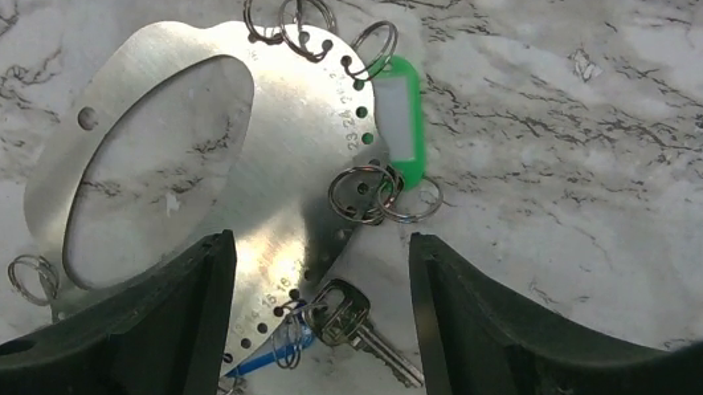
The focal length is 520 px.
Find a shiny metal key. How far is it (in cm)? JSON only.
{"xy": [340, 321], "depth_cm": 19.9}
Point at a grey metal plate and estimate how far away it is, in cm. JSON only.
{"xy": [307, 129], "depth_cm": 19.5}
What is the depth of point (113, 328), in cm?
8.2
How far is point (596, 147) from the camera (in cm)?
17.9
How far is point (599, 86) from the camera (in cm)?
17.7
